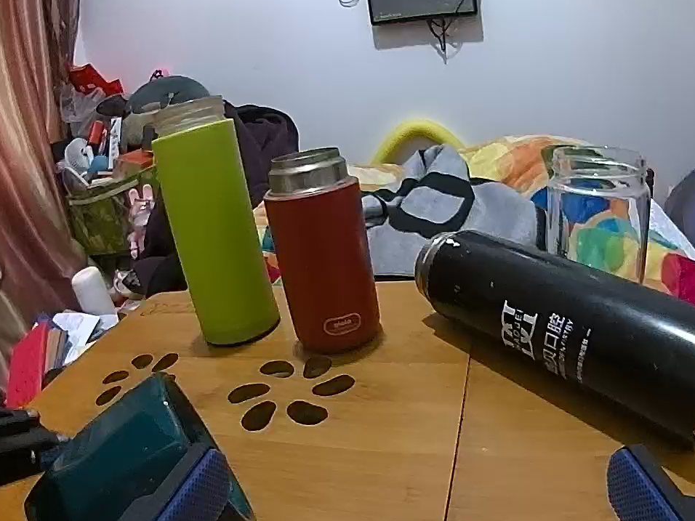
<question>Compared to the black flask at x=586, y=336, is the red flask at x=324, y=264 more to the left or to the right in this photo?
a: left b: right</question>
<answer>a</answer>
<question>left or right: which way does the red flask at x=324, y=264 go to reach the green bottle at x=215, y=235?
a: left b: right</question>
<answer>a</answer>
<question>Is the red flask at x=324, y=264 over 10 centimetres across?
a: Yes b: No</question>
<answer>b</answer>
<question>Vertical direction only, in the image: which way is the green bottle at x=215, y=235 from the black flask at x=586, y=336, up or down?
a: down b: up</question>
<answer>b</answer>
